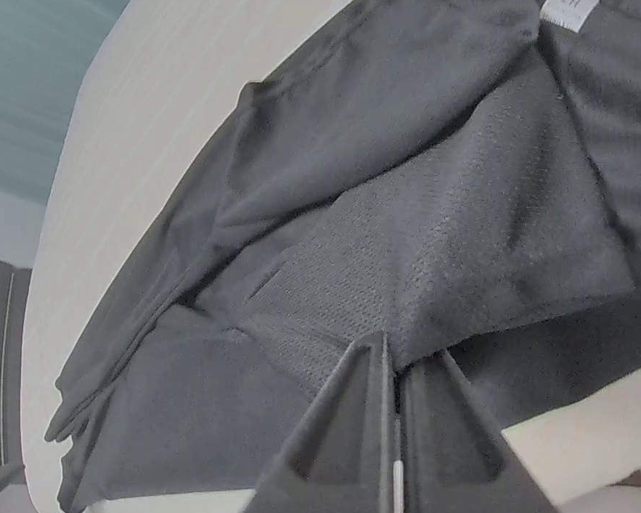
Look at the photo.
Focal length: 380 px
measured depth of the point at x=184, y=308 ... 241 mm
camera range to the point at x=196, y=127 ... 308 mm
the point at x=221, y=112 z-depth ... 279 mm
the point at x=603, y=110 distance from lens ... 89 mm
the point at x=221, y=112 ↔ the point at x=603, y=110 distance ... 262 mm
sensor-to-point at x=586, y=387 distance ... 94 mm
measured depth of the point at x=306, y=107 ... 188 mm
the point at x=586, y=387 to the point at x=196, y=127 dist ... 317 mm
